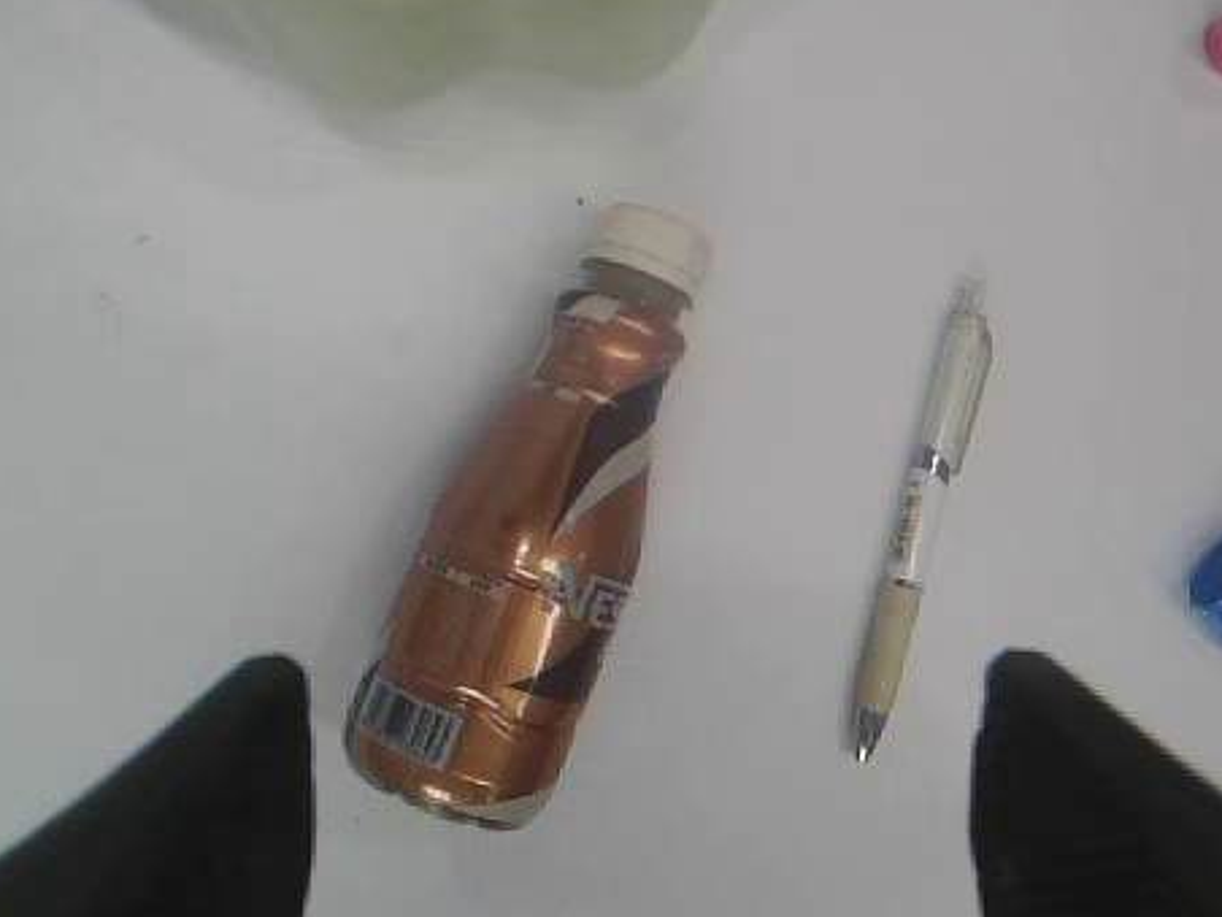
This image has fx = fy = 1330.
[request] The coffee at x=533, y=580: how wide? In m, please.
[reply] 0.053 m
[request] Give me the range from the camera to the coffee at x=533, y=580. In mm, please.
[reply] 331 mm
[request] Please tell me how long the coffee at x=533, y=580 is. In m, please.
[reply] 0.164 m
